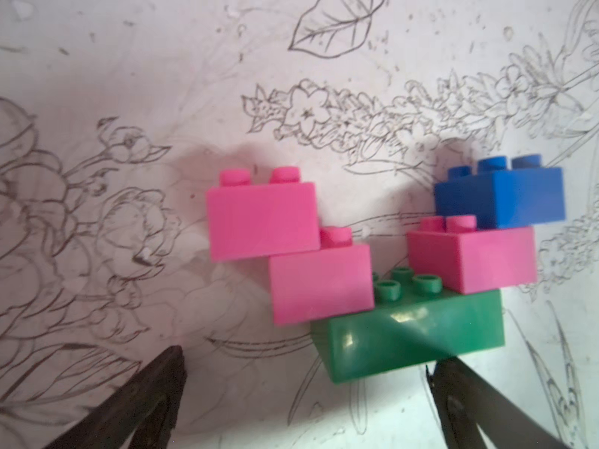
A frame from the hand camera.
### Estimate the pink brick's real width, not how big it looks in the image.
I'd say 26 mm.

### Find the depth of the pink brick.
The camera is 86 mm from the pink brick.

